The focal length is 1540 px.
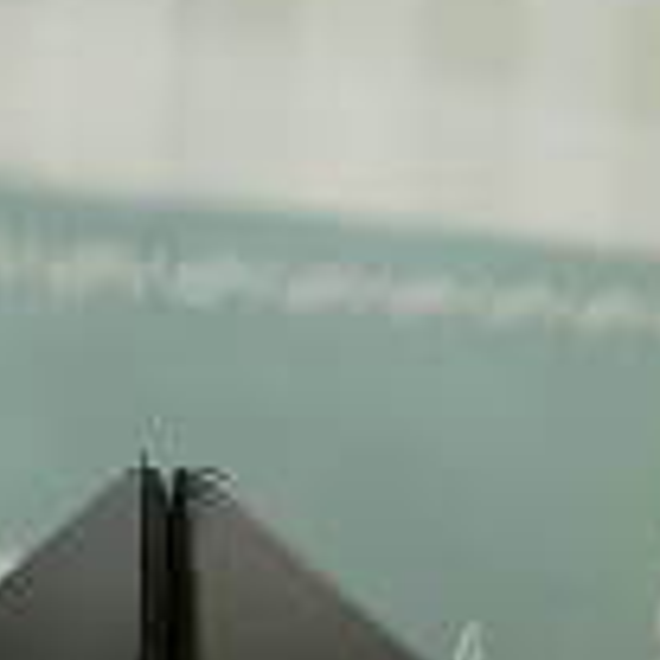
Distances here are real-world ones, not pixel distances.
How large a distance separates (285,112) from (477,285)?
0.264 feet

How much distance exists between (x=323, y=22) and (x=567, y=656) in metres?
0.20

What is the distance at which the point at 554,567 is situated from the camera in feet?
1.52

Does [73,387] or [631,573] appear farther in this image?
[631,573]

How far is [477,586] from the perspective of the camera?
44.6cm

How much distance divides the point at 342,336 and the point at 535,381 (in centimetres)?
7.1

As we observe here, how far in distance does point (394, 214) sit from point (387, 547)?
0.300 ft

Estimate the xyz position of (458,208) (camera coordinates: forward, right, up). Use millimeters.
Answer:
(439, 36, 34)

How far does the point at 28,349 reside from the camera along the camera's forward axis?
1.185 feet

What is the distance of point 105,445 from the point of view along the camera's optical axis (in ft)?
1.23

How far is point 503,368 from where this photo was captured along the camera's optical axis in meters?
0.45

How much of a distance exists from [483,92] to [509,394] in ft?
0.28

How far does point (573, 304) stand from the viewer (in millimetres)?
466

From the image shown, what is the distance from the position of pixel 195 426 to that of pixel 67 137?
8.0 centimetres

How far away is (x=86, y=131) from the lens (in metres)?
0.37

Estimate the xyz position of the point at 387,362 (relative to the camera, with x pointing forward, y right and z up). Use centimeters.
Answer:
(42.5, 1.6, -0.9)

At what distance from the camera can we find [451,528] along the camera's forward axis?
0.44m

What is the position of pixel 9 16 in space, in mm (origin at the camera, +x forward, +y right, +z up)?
(355, -75, 74)

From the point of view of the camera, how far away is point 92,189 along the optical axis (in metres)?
0.37
